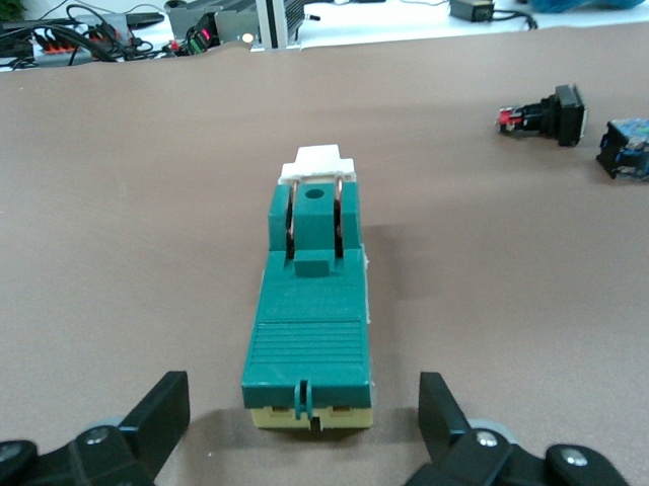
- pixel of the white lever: (317,162)
